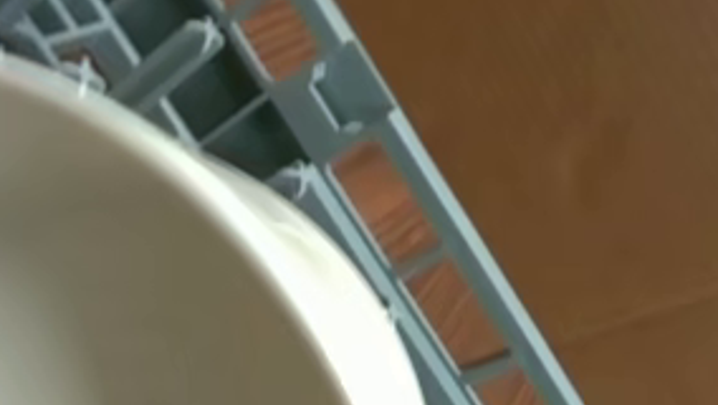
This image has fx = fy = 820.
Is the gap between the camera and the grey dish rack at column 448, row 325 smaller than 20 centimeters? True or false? False.
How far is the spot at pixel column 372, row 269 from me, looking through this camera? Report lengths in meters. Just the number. 0.328
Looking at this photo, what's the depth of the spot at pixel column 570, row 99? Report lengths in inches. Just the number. 17.8
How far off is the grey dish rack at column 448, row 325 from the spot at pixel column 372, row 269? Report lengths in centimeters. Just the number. 3.8
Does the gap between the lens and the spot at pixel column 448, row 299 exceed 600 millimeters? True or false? False.
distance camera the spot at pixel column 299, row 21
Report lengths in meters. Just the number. 0.310
